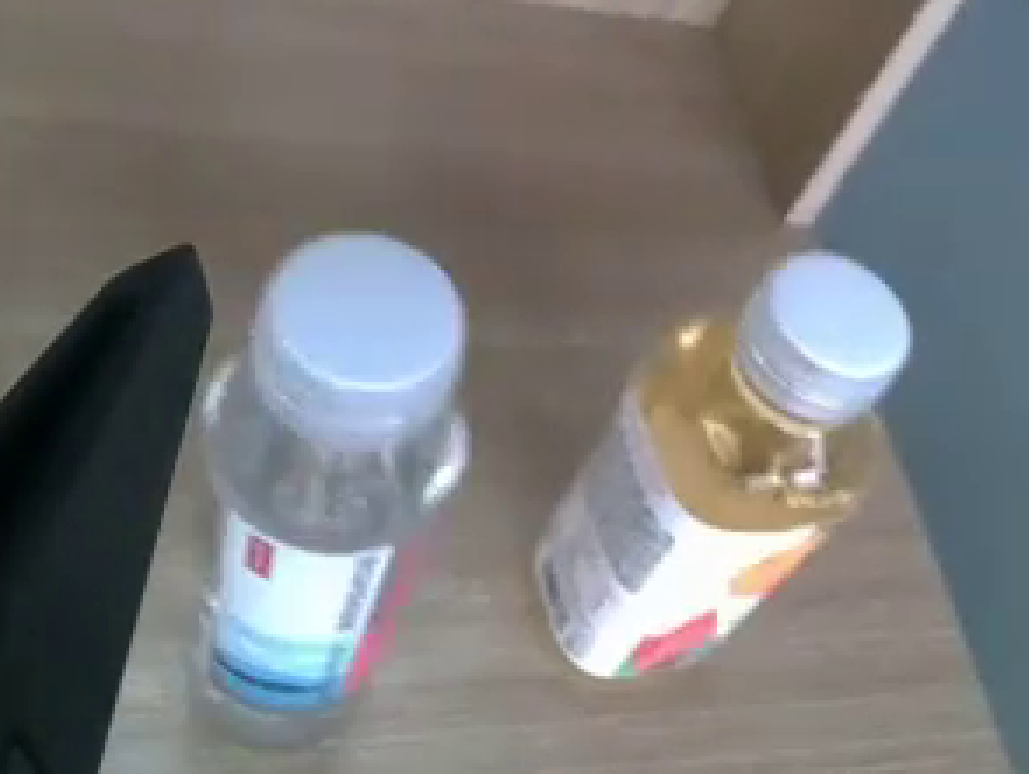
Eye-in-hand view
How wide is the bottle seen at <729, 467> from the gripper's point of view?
Around 6.6cm, I'd say.
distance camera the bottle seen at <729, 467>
It's 29.7cm away.
